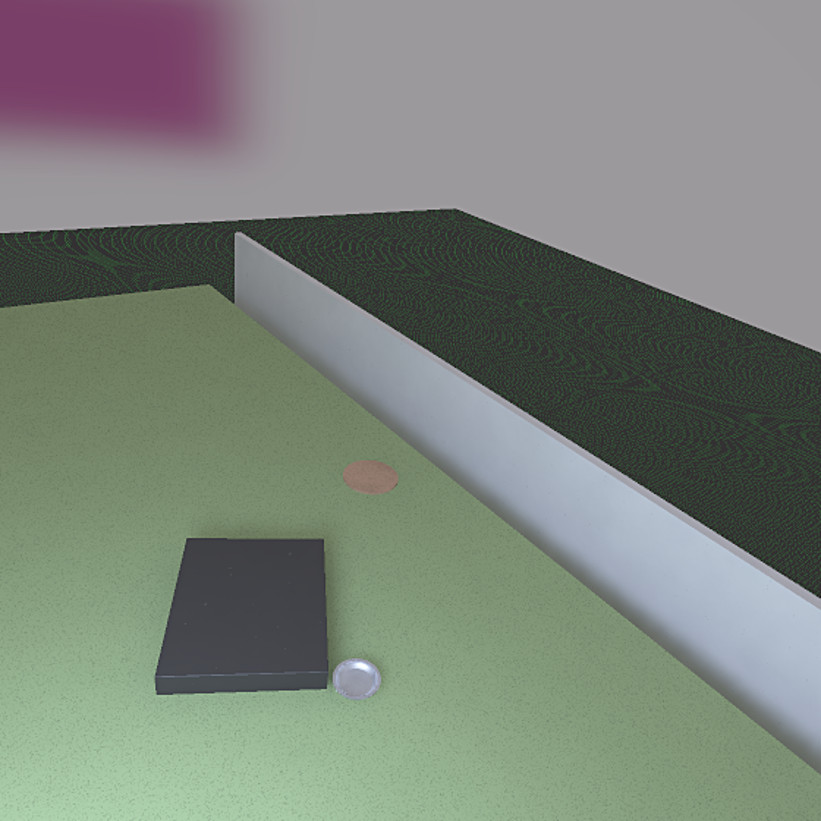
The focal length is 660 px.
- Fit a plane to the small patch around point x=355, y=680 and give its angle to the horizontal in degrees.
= 0
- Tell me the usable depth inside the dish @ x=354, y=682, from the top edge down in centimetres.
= 0.7
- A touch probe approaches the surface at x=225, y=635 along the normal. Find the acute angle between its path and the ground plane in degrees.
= 90
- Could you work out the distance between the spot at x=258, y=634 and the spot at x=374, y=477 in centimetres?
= 39.5
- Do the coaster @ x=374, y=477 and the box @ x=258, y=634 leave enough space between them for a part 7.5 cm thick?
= yep
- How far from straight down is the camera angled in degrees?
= 61
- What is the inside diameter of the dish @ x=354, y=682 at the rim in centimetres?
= 4.9
